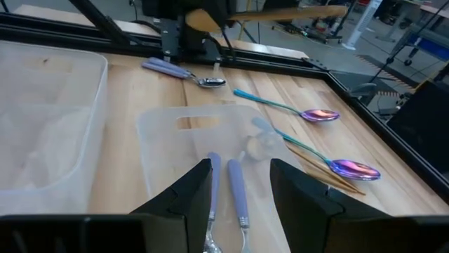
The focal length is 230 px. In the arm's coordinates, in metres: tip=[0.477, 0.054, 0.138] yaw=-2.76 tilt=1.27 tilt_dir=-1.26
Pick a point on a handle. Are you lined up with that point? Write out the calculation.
Handle: at (234, 168)
Where the gripper would land if lowered straight down: below the image
Gap right in the image: about 0.039 m
Gap up in the image: about 0.132 m
Image right, in the arm's axes = (cos(yaw), sin(yaw)) = (cos(-2.76), sin(-2.76)) = (-0.928, -0.372)
Image up, in the arm's axes = (-sin(yaw), cos(yaw)) = (0.372, -0.928)
Move = gap right * image right + gap up * image up = 0.039 * (-0.928, -0.372) + 0.132 * (0.372, -0.928) = (0.013, -0.137) m
Target = tip + move = (0.477, 0.054) + (0.013, -0.137) = (0.490, -0.083) m
Length of the move = sqrt(0.013^2 + (-0.137)^2) = 0.138 m
Lined up (within 0.02 m)? 0.138 >= 0.02, so no
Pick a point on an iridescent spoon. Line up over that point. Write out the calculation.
Iridescent spoon: at (316, 115)
Where the gripper would land if lowered straight down: below the image
Gap right in the image: about 0.207 m
Gap up in the image: about 0.293 m
Image right, in the arm's axes = (cos(yaw), sin(yaw)) = (cos(-2.76), sin(-2.76)) = (-0.928, -0.372)
Image up, in the arm's axes = (-sin(yaw), cos(yaw)) = (0.372, -0.928)
Move = gap right * image right + gap up * image up = 0.207 * (-0.928, -0.372) + 0.293 * (0.372, -0.928) = (-0.083, -0.349) m
Target = tip + move = (0.477, 0.054) + (-0.083, -0.349) = (0.394, -0.295) m
Length of the move = sqrt((-0.083)^2 + (-0.349)^2) = 0.359 m
Already lined up (within 0.02 m)? 0.359 >= 0.02, so no
